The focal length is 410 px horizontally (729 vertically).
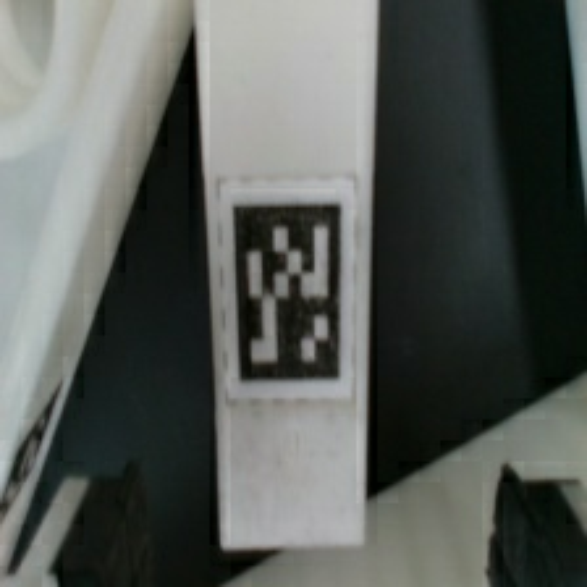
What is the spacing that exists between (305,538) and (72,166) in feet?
0.195

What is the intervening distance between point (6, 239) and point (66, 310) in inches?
1.23

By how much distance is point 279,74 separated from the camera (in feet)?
0.233

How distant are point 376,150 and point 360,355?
34 millimetres

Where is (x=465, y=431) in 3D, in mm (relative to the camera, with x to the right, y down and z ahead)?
(46, 22, 114)

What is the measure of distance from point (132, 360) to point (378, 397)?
0.066 m

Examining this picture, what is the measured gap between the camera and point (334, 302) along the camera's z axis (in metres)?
0.078

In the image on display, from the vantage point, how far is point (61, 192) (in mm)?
72

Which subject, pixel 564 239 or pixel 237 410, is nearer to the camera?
pixel 237 410

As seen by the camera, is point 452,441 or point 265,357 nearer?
point 265,357

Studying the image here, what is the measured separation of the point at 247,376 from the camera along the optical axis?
0.080 meters

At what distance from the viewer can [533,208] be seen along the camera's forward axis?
4.09 inches

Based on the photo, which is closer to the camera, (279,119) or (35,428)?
(279,119)

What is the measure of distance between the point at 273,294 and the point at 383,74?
4.3 cm

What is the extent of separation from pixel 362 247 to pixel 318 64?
2.0 centimetres

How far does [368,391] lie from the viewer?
112 millimetres

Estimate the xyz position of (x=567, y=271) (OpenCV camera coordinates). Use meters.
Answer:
(0.069, -0.003, 0.107)

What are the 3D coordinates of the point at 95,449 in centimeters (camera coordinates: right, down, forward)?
(-5.6, 2.5, 11.5)

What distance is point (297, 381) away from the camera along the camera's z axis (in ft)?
0.265

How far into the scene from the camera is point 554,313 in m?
0.109

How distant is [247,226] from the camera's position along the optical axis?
7.5 cm
